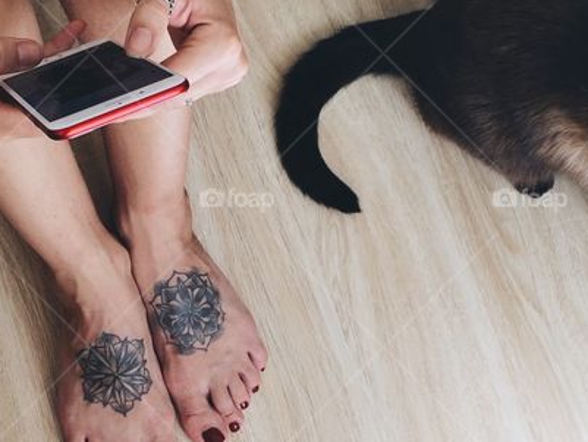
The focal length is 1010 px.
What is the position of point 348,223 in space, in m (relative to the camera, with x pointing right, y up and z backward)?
(0.06, 0.00, -1.16)

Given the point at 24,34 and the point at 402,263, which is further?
the point at 402,263

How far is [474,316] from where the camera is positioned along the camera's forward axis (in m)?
1.14

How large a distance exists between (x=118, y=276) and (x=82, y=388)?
0.13m

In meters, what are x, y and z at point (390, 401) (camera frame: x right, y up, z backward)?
(0.11, -0.20, -1.11)

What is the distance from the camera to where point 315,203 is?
116cm

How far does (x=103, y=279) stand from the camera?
41.5 inches

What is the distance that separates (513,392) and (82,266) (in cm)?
49

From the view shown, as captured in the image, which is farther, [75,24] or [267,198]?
[267,198]

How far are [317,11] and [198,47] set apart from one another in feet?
1.39

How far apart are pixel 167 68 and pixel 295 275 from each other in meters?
0.41

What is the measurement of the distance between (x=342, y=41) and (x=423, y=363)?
0.37 m

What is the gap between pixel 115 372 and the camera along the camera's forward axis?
106 cm

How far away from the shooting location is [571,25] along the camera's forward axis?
1056 mm

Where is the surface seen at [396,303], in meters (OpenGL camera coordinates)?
(0.11, -0.09, -1.14)

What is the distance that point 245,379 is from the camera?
1.09 meters

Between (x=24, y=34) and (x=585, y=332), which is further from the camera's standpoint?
(x=585, y=332)

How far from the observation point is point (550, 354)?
44.8 inches

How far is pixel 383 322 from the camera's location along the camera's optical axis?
3.73ft

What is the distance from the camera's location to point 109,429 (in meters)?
1.05

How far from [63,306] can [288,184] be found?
291 mm
